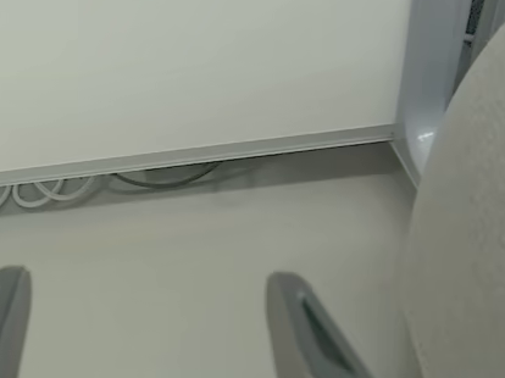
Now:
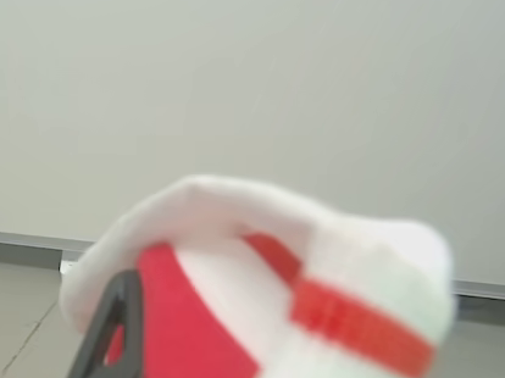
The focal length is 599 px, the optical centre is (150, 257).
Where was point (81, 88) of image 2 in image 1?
out of view
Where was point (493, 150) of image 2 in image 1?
out of view
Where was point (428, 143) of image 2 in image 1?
out of view
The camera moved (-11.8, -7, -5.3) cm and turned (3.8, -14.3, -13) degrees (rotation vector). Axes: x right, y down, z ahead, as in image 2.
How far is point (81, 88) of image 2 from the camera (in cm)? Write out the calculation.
Match in image 1: out of view, so can't triangulate
Estimated depth ≈ 67.6 cm
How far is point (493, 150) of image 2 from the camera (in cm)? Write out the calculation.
Match in image 1: out of view, so can't triangulate
Estimated depth ≈ 56.2 cm
